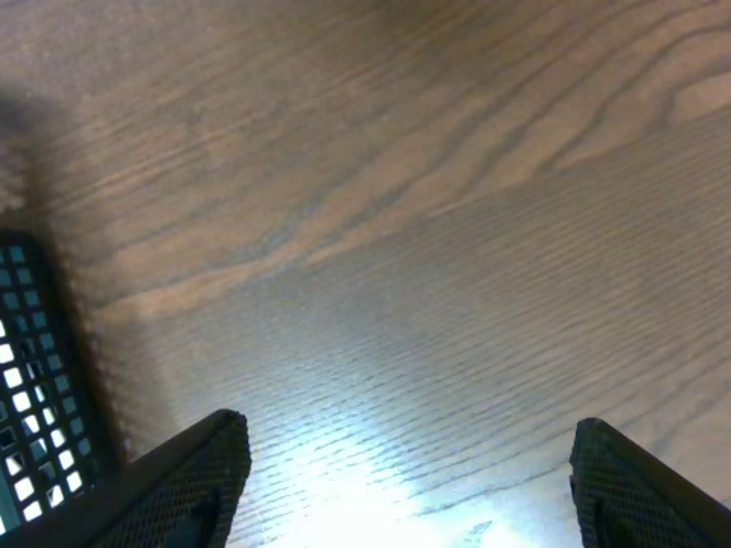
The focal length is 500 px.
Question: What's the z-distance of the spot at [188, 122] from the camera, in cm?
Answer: approx. 29.0 centimeters

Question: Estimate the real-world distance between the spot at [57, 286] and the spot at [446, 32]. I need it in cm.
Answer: approx. 26.8 centimeters

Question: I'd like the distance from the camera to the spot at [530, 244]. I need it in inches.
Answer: approx. 10.8 inches

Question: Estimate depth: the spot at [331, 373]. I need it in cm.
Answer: approx. 29.2 centimeters

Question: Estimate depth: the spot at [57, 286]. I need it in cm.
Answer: approx. 30.3 centimeters

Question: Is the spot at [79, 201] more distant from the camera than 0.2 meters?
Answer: yes

